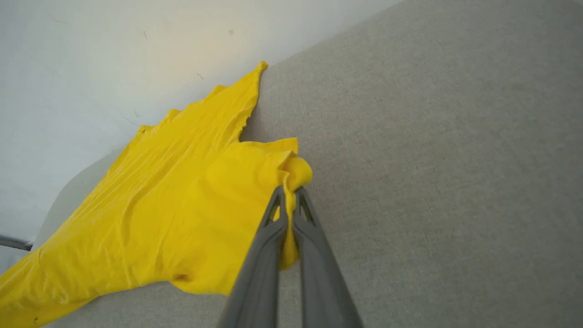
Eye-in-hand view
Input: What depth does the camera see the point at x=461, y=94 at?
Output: 20.4 centimeters
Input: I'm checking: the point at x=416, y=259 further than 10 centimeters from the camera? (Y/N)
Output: Y
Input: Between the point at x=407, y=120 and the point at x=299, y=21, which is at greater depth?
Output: The point at x=299, y=21
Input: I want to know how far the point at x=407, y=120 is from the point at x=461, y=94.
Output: 5.3 centimeters
